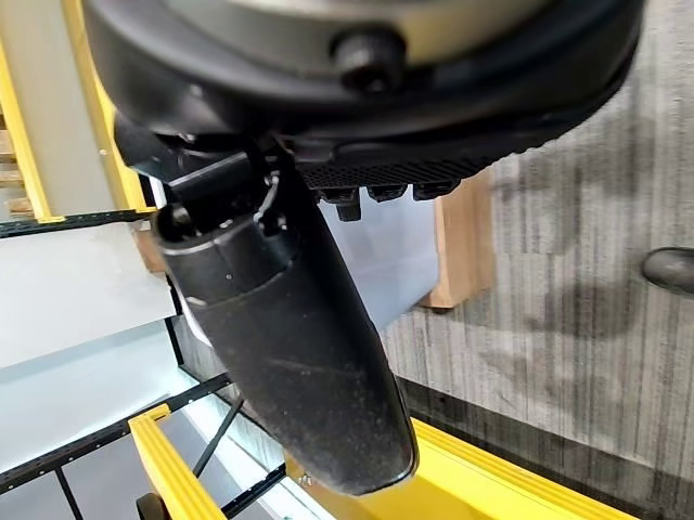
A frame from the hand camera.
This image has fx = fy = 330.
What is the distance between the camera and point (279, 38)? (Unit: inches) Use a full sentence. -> Seen from the camera, point (279, 38) lies at a depth of 1.8in.
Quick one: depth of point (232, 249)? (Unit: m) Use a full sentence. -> From where the picture was taken, point (232, 249) is about 0.068m away.
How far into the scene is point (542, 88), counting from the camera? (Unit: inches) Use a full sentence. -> Seen from the camera, point (542, 88) lies at a depth of 2.1in.
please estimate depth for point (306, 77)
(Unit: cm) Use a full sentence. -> The z-distance from the camera to point (306, 77) is 5.0cm.
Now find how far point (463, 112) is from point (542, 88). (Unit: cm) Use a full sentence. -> distance from point (542, 88) to point (463, 112) is roughly 1.2cm
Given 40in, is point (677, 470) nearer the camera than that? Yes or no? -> Yes
